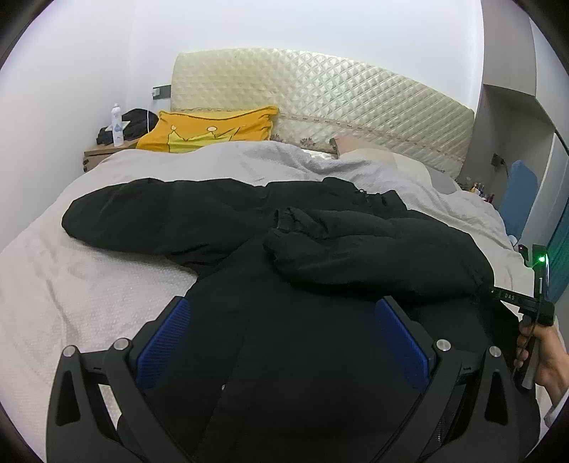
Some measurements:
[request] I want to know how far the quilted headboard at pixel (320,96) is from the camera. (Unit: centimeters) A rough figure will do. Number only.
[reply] 87
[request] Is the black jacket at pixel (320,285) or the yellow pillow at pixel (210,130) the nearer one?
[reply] black jacket
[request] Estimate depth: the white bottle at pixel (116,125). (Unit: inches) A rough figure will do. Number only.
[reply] 28
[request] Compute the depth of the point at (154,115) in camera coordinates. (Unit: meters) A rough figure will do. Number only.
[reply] 0.96
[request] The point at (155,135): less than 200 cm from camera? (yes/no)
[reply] Yes
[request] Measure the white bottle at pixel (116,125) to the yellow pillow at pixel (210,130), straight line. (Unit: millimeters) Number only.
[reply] 498
